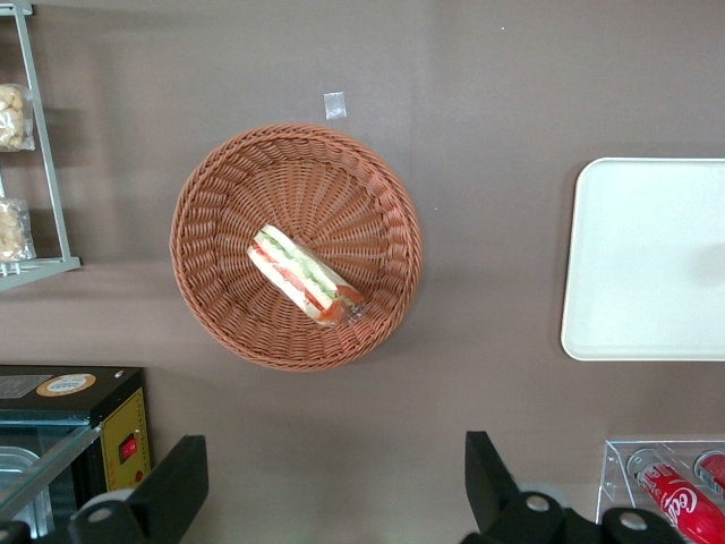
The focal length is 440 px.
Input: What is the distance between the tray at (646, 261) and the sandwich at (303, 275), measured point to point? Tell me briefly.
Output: Approximately 43.8 centimetres.
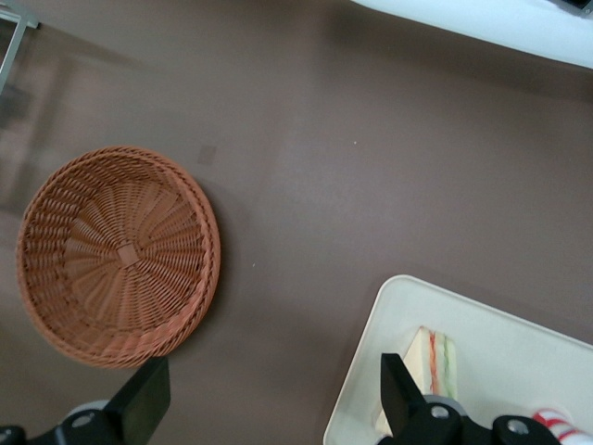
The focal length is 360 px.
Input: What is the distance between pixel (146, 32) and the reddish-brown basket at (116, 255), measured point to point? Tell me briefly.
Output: Approximately 34.9 centimetres.
